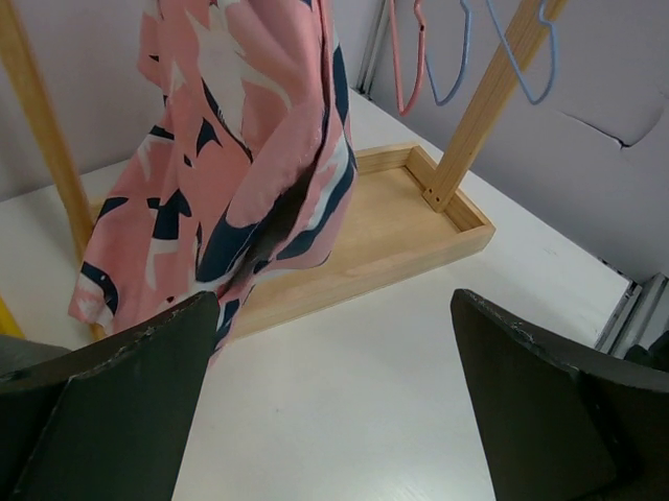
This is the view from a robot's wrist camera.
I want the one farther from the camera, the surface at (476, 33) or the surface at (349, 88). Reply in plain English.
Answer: I'd go with the surface at (349, 88).
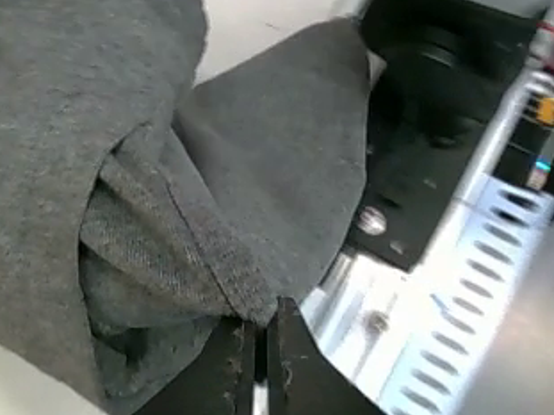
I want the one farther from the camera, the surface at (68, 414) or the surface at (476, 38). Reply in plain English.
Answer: I'd go with the surface at (68, 414).
